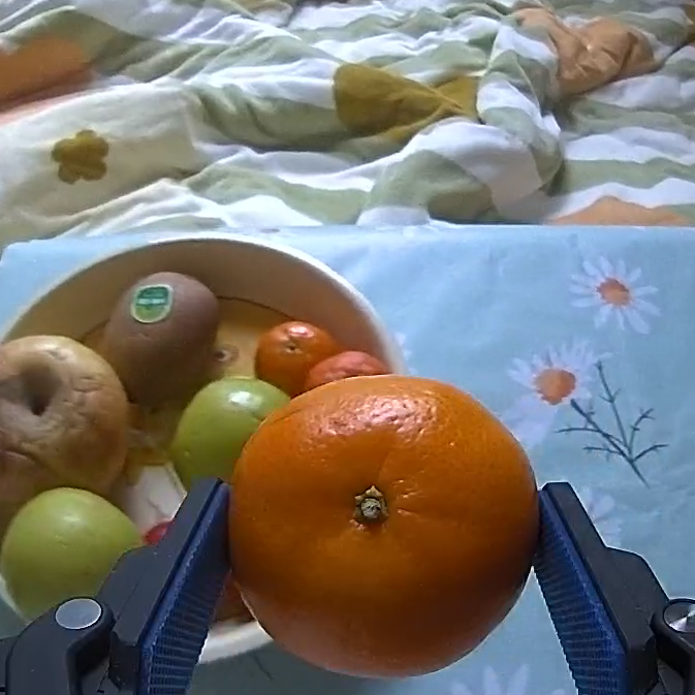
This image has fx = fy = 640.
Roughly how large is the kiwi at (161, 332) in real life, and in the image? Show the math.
Actual span ≈ 6.1 cm
Edge pixels: (138, 404), (181, 274)
Apparent span = √((181 − 138)² + (404 − 274)²) = 137 px
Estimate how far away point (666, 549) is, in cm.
25.0
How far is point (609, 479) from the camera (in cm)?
27.1
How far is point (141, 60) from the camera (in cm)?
76.5
